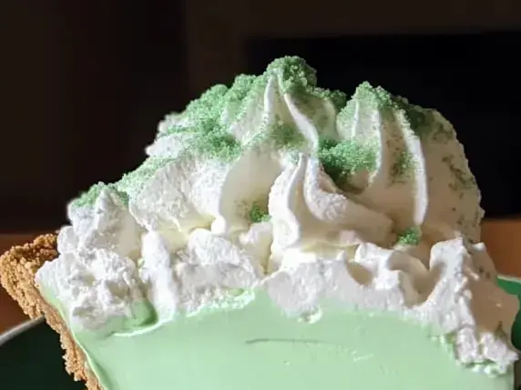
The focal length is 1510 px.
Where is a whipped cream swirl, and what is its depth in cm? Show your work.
Location: (289, 218)
Edge pixels: (70, 215), (482, 215)
Span in pixels = 482 - 70 = 412 px
Actual span: about 9.6 cm
Depth = focal length * actual span / span in pixels = 1510 * 9.6 / 412 = 35.2 cm
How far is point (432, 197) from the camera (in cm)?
35.6
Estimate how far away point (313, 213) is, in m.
0.341
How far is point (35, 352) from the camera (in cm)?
40.2
